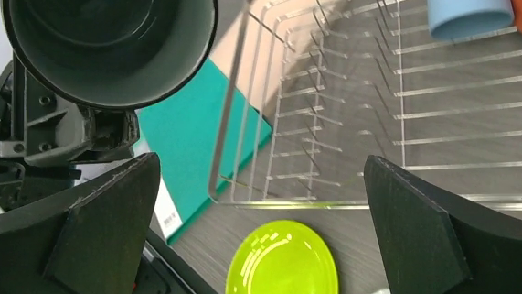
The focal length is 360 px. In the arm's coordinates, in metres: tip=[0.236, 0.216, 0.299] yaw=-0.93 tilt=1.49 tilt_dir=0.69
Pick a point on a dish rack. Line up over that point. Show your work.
Dish rack: pixel (461, 112)
Spot straight below the gripper: (428, 276)
Error right in the picture ~ 0.075 m
Error up in the picture ~ 0.160 m
Picture right, in the arm's axes = (cos(yaw), sin(yaw)) = (cos(-0.93), sin(-0.93)) = (0.598, -0.802)
Picture up, in the arm's axes = (-sin(yaw), cos(yaw)) = (0.802, 0.598)
Move = error right * picture right + error up * picture up = 0.075 * (0.598, -0.802) + 0.160 * (0.802, 0.598) = (0.173, 0.036) m
Target = tip + move = (0.236, 0.216) + (0.173, 0.036) = (0.409, 0.252) m
Distance to move = sqrt(0.173**2 + 0.036**2) = 0.177 m
Lined up before the move (within 0.02 m)? 0.177 >= 0.02, so no
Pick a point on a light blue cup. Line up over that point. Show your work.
Light blue cup: pixel (469, 2)
Spot straight below the gripper: (428, 276)
Error right in the picture ~ 0.115 m
Error up in the picture ~ 0.214 m
Picture right, in the arm's axes = (cos(yaw), sin(yaw)) = (cos(-0.93), sin(-0.93)) = (0.598, -0.802)
Picture up, in the arm's axes = (-sin(yaw), cos(yaw)) = (0.802, 0.598)
Move = error right * picture right + error up * picture up = 0.115 * (0.598, -0.802) + 0.214 * (0.802, 0.598) = (0.240, 0.036) m
Target = tip + move = (0.236, 0.216) + (0.240, 0.036) = (0.476, 0.252) m
Distance to move = sqrt(0.240**2 + 0.036**2) = 0.243 m
Lined up before the move (within 0.02 m)? 0.243 >= 0.02, so no
